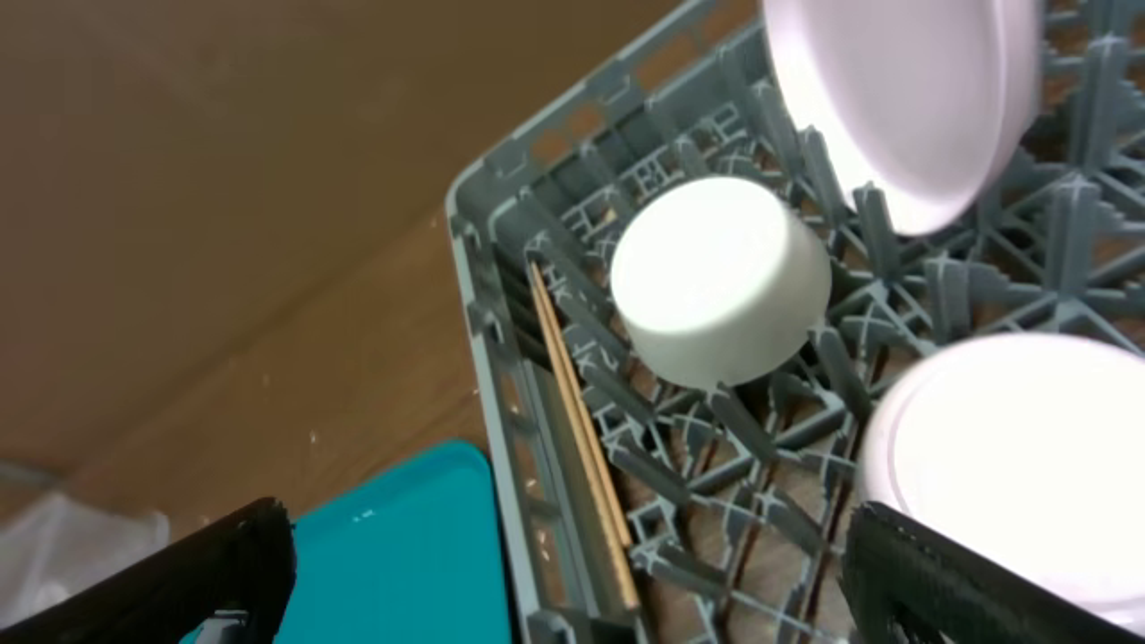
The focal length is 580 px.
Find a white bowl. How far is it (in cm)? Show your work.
Position in the image: (721, 267)
Edges: (626, 328), (813, 234)
Size in pixels = sqrt((813 - 626)**2 + (328 - 234)**2) = 209 px
Actual size ~ 10.3 cm
Distance = focal length * actual size / size in pixels = 580 * 10.3 / 209 = 28.6 cm
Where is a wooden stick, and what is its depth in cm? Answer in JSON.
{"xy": [621, 562], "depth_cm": 30.9}
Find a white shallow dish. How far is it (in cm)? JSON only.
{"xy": [907, 74], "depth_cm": 26.8}
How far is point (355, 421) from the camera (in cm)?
54.6
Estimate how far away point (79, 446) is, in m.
0.826
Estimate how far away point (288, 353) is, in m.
0.679
